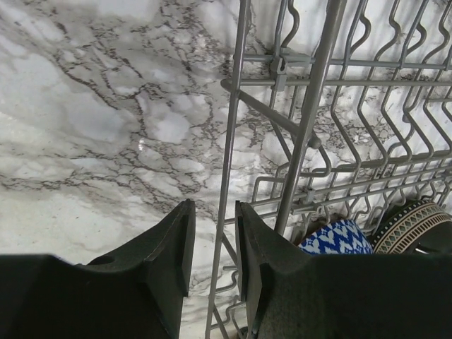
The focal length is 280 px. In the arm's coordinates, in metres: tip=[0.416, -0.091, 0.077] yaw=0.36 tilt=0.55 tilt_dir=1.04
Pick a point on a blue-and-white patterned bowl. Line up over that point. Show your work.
Blue-and-white patterned bowl: pixel (341, 236)
Spot straight below the gripper: (183, 161)
Gap right in the picture ≈ 0.147 m
Gap up in the picture ≈ -0.107 m
Picture right, in the arm's axes = (cos(yaw), sin(yaw)) = (cos(0.36), sin(0.36)) = (0.936, 0.352)
Picture up, in the arm's axes = (-sin(yaw), cos(yaw)) = (-0.352, 0.936)
Move = gap right × picture right + gap up × picture up = 0.147 × (0.936, 0.352) + (-0.107) × (-0.352, 0.936) = (0.175, -0.048) m
Target = tip + move = (0.416, -0.091) + (0.175, -0.048) = (0.591, -0.139) m
Distance to move = √(0.175² + (-0.048)²) = 0.181 m
Lined up before moving (within 0.02 m)? 0.181 ≥ 0.02, so no
